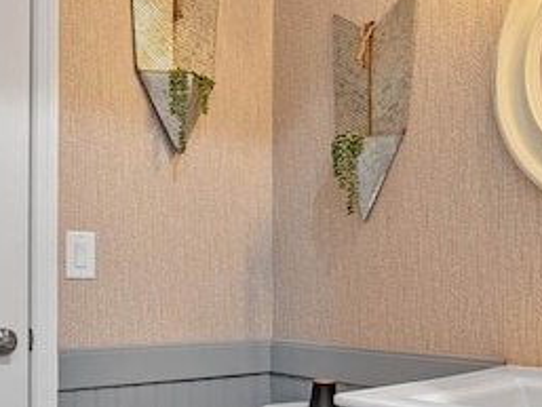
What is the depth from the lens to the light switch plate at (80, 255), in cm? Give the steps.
Opposite edges: (80, 230), (80, 280)
Physical size parallel to the image plane ≈ 12.4 cm
Apparent size = 280 - 230 = 50 px
Focal length ≈ 680 px
Depth = focal length · physical size / apparent size = 680 · 12.4 / 50 = 168.6 cm
